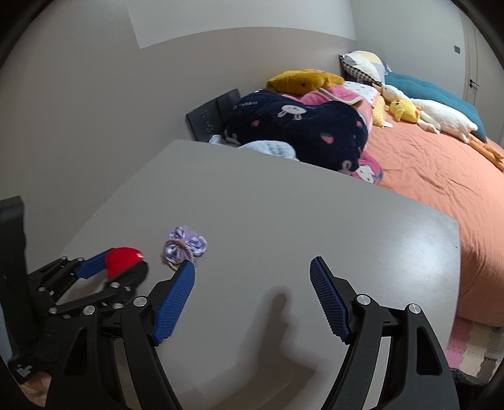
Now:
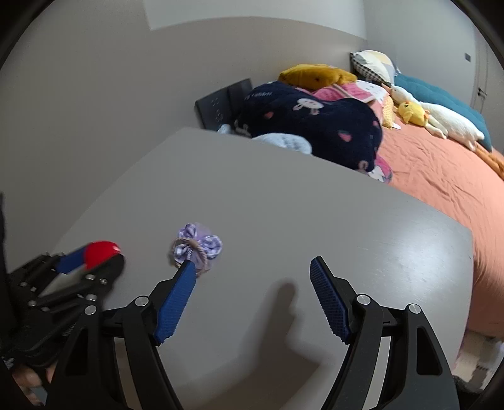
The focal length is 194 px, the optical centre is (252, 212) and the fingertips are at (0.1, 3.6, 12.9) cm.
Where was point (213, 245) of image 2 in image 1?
[199, 244]
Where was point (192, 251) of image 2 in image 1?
[181, 250]
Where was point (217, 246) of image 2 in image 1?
[202, 245]
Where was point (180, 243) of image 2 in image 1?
[170, 244]
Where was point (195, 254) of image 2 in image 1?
[183, 253]
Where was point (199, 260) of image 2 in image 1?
[187, 258]
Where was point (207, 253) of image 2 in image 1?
[193, 251]
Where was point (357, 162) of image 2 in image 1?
[340, 163]
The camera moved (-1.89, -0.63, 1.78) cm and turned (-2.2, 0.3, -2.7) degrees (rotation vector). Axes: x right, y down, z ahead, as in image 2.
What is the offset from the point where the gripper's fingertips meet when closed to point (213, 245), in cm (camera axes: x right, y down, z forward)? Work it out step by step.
Same point in image 1: (199, 244)
Lens distortion: too large to triangulate
Estimated depth ≈ 15.4 cm
Right of the camera = (x - centre x) * depth / focal length = (213 - 252) * 15.4 / 194 = -3.1 cm
Down from the camera = (y - centre y) * depth / focal length = (245 - 212) * 15.4 / 194 = 2.6 cm
Offset = (right, down, depth) - fingertips = (-3.1, 2.6, 15.4) - (0.1, 3.6, 12.9) = (-3.2, -1.0, 2.5) cm
Between the fingers? no
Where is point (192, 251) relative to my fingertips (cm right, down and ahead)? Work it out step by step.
Same point in image 1: (181, 250)
Lens distortion: too large to triangulate
Estimated depth ≈ 14.7 cm
Right of the camera ≈ -4.7 cm
Down from the camera ≈ 3.1 cm
Offset = (right, down, depth) - fingertips = (-4.7, 3.1, 14.7) - (0.1, 3.6, 12.9) = (-4.8, -0.5, 1.8) cm
Between the fingers? no
